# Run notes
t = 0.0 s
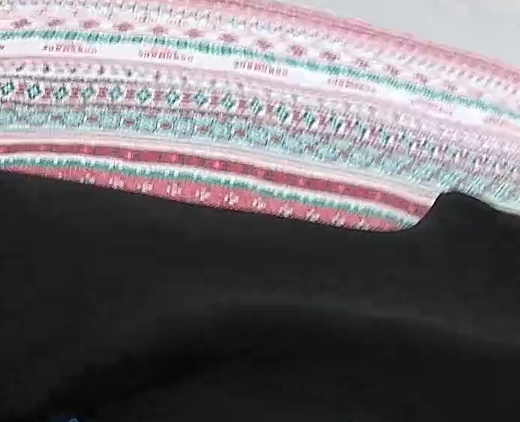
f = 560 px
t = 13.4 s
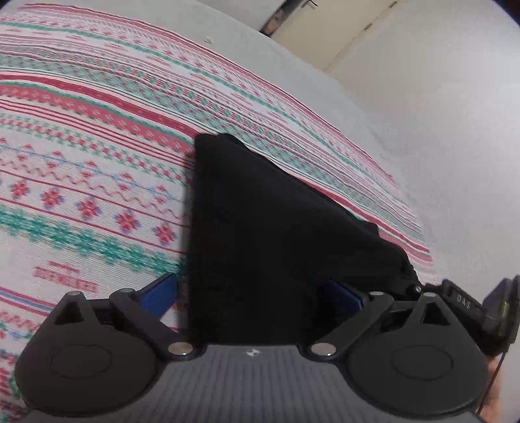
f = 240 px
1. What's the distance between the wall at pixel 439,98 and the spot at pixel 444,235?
Roughly 38 inches
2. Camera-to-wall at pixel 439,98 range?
Roughly 45 inches
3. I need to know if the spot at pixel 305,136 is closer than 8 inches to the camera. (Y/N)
N
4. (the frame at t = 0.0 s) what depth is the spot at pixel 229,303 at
Roughly 7 inches
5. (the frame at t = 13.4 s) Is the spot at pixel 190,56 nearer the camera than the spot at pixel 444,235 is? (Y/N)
Y
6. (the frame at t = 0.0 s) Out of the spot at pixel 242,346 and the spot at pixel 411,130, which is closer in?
The spot at pixel 242,346
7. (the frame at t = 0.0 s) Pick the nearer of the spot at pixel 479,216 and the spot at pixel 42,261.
The spot at pixel 42,261
